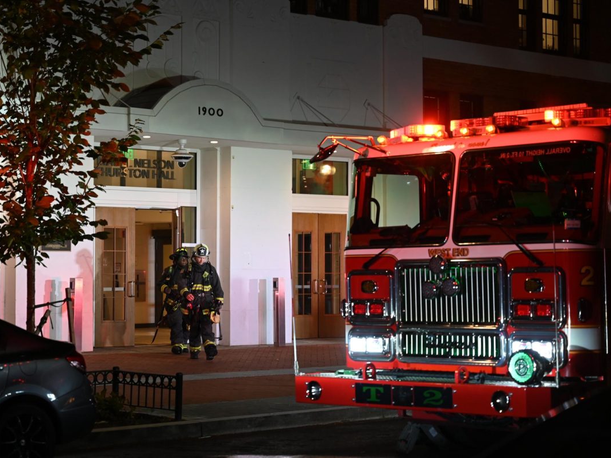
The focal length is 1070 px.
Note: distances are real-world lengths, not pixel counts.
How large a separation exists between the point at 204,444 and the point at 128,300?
9541 millimetres

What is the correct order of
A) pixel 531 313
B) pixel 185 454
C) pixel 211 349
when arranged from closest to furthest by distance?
pixel 531 313, pixel 185 454, pixel 211 349

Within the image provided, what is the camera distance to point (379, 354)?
938cm

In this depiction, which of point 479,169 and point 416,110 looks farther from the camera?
point 416,110

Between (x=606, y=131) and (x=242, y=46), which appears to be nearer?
(x=606, y=131)

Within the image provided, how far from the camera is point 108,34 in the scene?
10849 mm

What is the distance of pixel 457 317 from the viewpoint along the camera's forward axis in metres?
8.84

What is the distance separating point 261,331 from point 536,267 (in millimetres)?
12703

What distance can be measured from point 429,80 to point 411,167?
44.9ft

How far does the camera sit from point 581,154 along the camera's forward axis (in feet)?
28.3

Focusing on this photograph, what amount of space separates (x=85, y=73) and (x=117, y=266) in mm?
9727

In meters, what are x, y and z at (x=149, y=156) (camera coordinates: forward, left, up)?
(20.29, 2.95, 1.36)

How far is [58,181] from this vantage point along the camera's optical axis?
10.7 metres

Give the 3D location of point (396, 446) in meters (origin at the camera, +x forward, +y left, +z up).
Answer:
(10.09, -0.86, -2.06)

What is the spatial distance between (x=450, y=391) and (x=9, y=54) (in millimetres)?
5801

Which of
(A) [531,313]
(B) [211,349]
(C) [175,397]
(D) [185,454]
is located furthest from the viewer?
(B) [211,349]

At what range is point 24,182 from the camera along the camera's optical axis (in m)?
10.8

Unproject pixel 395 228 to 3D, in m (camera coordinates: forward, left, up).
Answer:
(9.51, -0.80, 0.00)

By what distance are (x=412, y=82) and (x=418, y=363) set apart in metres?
14.1

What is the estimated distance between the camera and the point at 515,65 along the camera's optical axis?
80.5ft

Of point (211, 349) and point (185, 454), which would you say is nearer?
point (185, 454)

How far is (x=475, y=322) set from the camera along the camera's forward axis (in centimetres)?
873

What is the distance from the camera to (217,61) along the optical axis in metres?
20.1
